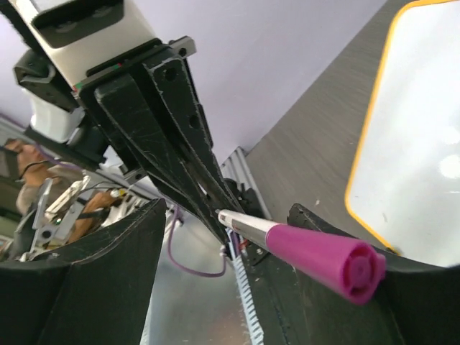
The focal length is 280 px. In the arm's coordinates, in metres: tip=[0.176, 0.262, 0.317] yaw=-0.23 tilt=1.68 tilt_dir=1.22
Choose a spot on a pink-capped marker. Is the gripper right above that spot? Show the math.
Pink-capped marker: pixel (346, 264)
Spot straight below the gripper: (235, 212)
Error right in the picture: about 0.060 m
Error up in the picture: about -0.068 m
Picture right, in the arm's axes = (cos(yaw), sin(yaw)) = (cos(-0.23), sin(-0.23)) = (0.974, -0.228)
Picture up, in the arm's axes = (-sin(yaw), cos(yaw)) = (0.228, 0.974)
Move = error right * picture right + error up * picture up = 0.060 * (0.974, -0.228) + (-0.068) * (0.228, 0.974) = (0.043, -0.080) m
Target = tip + move = (0.176, 0.262) + (0.043, -0.080) = (0.219, 0.182) m
Length of the move = sqrt(0.043^2 + (-0.080)^2) = 0.091 m
Lined up (within 0.02 m)? 0.091 >= 0.02, so no
